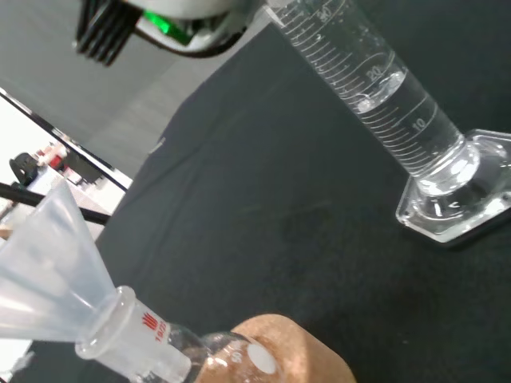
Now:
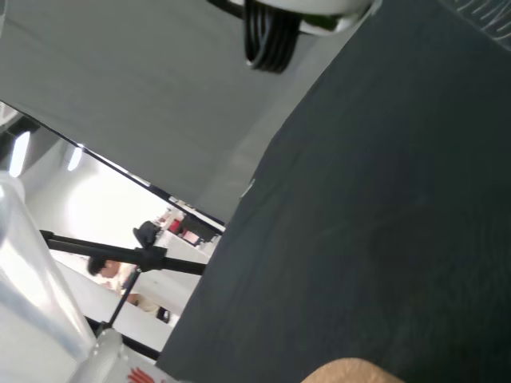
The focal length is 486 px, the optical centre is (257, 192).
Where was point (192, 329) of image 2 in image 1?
hidden
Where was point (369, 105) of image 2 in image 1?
[287, 102]
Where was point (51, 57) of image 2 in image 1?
out of view
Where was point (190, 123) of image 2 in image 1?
[93, 61]
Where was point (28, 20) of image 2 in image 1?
out of view
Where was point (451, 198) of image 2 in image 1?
[347, 205]
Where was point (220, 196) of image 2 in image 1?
[116, 141]
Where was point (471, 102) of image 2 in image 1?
[370, 132]
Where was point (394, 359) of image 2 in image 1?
[295, 315]
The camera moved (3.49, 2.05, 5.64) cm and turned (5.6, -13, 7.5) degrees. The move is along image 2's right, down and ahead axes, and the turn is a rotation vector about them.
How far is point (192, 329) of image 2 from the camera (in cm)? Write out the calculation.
Match in image 1: hidden, so can't triangulate
Depth ≈ 52.4 cm
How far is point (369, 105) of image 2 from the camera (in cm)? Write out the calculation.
Match in image 1: (287, 102)
Lens distortion: small
Corrected for the turn = (287, 102) rotated by (-5.6, 13, -7.5) degrees = (390, 137)
Parallax in y = 137 - 105 = 32 px
Pixels from centre = 137 - 192 = -55 px
Depth = (focal length · move down - pixels from centre · move ahead) / parallax = (486 · 2.05 - (-55) · 5.64) / 32 = (996.3 - (-310.2)) / 32 = 1306.5 / 32 = 40.8 cm
